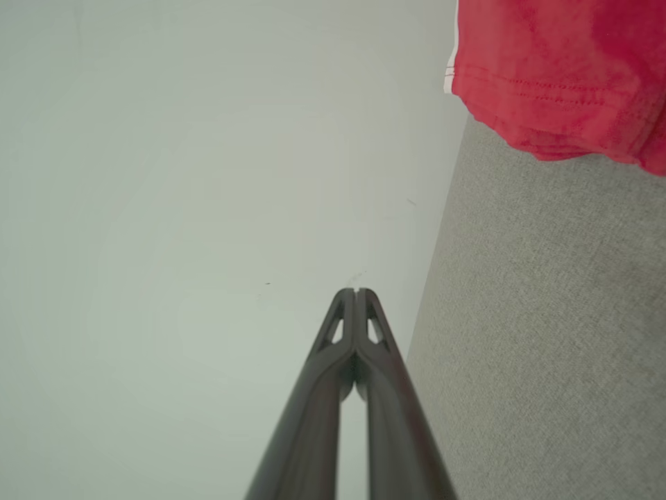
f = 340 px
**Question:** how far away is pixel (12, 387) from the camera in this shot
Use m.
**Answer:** 0.549 m, roughly.

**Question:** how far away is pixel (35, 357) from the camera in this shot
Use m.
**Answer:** 0.528 m, roughly.

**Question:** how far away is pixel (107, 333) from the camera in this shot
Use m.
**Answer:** 0.508 m, roughly.

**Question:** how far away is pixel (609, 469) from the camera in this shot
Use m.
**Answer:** 0.140 m, roughly.

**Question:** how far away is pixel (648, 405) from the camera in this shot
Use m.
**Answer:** 0.125 m, roughly.

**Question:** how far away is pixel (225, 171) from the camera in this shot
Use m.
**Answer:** 0.427 m, roughly.

